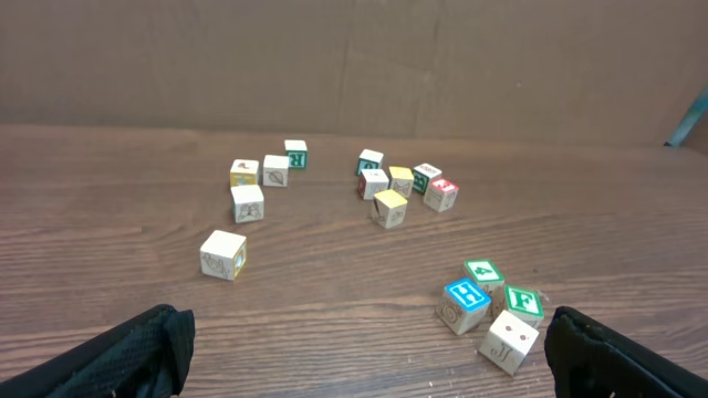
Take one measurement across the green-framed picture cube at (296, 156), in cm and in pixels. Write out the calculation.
Actual size ~ 3.9 cm
Opposite edges: (295, 141), (297, 168)
Size in the image = sqrt((297 - 295)**2 + (168 - 141)**2) = 27 px
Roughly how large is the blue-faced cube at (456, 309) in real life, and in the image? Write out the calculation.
Actual size ~ 4.3 cm
Opposite edges: (444, 322), (479, 287)
Size in the image = sqrt((479 - 444)**2 + (322 - 287)**2) = 49 px
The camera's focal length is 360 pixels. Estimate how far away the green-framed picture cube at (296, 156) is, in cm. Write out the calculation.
Depth = focal length * actual size / size in the image = 360 * 3.9 / 27 = 52.0 cm
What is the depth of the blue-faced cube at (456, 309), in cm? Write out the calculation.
Depth = focal length * actual size / size in the image = 360 * 4.3 / 49 = 31.6 cm
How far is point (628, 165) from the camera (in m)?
0.72
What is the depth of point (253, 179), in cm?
42.9
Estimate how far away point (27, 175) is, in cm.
40.7
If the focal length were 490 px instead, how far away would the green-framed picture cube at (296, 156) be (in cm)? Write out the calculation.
Depth = focal length * actual size / size in the image = 490 * 3.9 / 27 = 70.8 cm
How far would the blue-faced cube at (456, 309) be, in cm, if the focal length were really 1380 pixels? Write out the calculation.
Depth = focal length * actual size / size in the image = 1380 * 4.3 / 49 = 121.1 cm
